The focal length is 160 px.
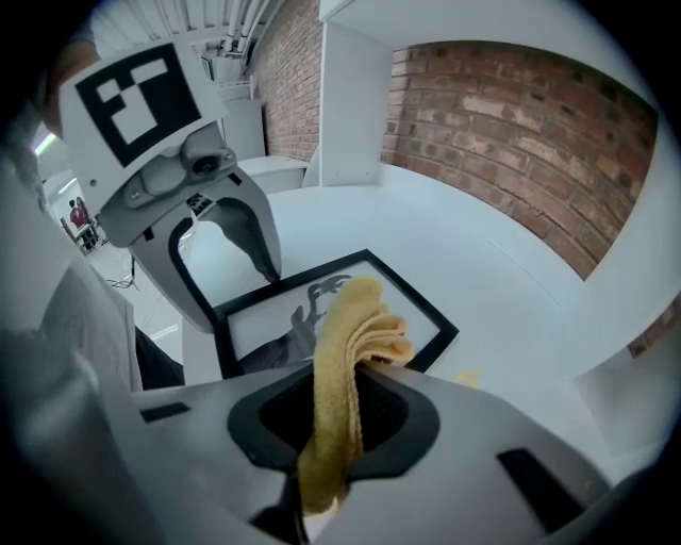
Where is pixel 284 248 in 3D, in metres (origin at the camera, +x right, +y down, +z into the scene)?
(-0.081, -0.045, 0.228)

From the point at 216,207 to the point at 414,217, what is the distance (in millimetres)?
376

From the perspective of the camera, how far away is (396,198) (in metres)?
0.44

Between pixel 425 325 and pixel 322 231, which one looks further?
pixel 322 231

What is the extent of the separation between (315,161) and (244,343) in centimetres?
101.3

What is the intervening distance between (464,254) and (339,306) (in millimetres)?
278

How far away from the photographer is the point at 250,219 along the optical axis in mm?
125

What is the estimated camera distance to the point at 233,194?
0.342 ft

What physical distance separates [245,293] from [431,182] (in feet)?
1.72

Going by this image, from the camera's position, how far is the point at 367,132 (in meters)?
0.41

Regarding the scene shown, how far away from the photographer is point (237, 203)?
0.368 ft

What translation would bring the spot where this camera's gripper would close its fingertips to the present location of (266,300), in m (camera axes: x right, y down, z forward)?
(-0.069, -0.031, 0.050)

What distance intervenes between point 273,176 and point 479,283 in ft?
3.54

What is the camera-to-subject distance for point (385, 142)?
515 mm

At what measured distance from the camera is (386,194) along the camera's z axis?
18.24 inches

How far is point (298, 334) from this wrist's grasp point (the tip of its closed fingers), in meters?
0.04

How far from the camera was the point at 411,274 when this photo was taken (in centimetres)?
20.4

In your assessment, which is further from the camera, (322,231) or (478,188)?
(478,188)

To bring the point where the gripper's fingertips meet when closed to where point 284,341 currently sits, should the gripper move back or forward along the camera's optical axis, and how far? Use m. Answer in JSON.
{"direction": "forward", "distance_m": 0.023}

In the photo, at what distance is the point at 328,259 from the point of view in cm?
21.4

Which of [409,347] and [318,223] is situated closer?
[409,347]

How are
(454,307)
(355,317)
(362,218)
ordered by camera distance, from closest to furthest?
(355,317) → (454,307) → (362,218)

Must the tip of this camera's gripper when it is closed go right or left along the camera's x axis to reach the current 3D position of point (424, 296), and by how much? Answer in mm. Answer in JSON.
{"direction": "right", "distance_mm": 107}

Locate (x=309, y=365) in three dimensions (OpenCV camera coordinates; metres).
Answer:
(-0.019, 0.054, 0.091)

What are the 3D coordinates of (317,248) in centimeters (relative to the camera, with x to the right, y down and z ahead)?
(-3.2, -4.4, 23.1)

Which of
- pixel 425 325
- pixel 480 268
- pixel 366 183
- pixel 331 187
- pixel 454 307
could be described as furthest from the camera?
pixel 366 183

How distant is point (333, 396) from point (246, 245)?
15.2 cm
